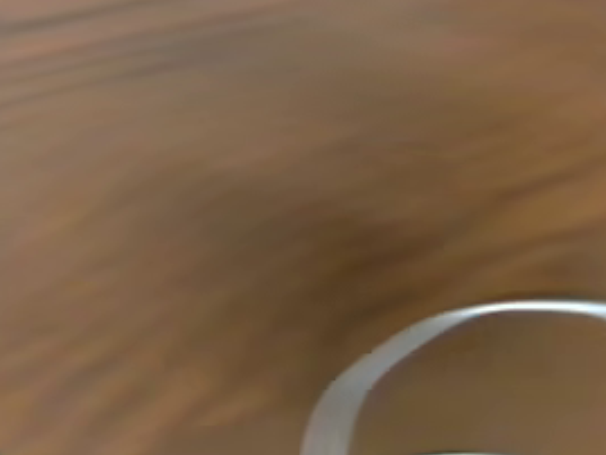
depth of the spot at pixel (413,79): 38.9 cm
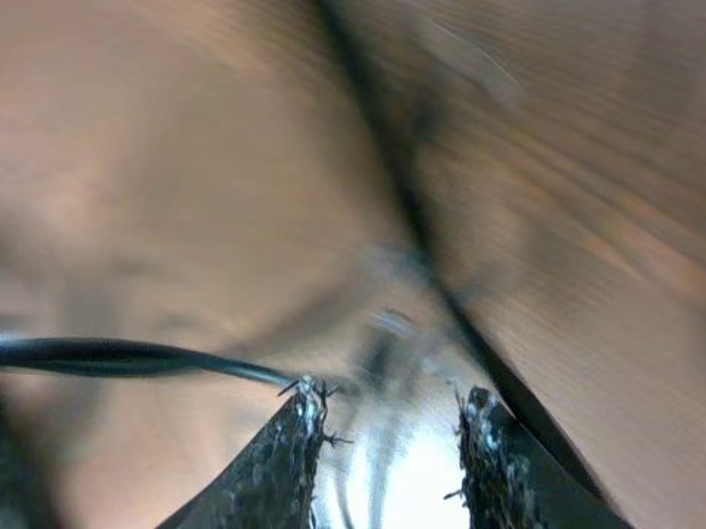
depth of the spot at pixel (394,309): 30.1 cm
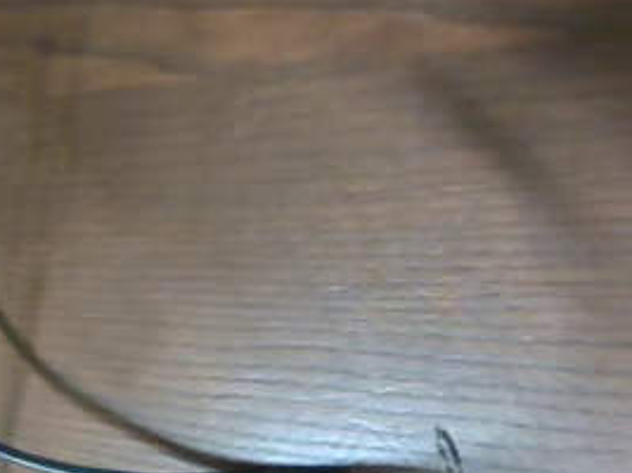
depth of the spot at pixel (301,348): 22.7 cm
